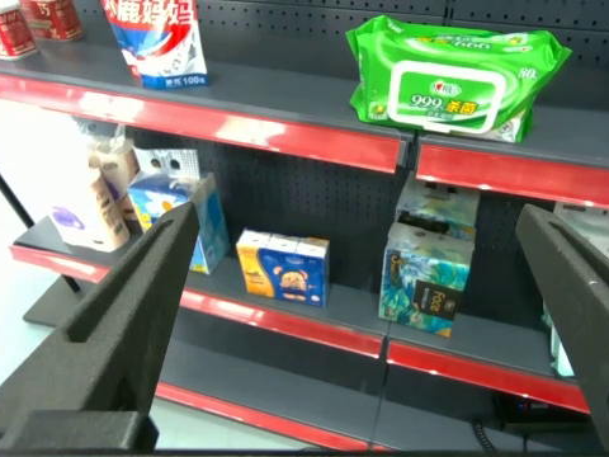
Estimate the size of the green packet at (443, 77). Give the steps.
Physical span ≈ 18.8 cm
Edge pixels: (360, 70), (541, 87)
Span in the image = √((541 − 360)² + (87 − 70)²) = 182 px
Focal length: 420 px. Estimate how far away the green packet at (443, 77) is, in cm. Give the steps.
Depth = focal length × physical span ÷ span in the image = 420 × 18.8 ÷ 182 = 43.4 cm
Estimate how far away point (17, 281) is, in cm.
137.5
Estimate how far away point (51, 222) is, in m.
0.926
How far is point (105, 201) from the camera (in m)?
0.810
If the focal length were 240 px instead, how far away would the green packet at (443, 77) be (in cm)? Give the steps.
Depth = focal length × physical span ÷ span in the image = 240 × 18.8 ÷ 182 = 24.8 cm
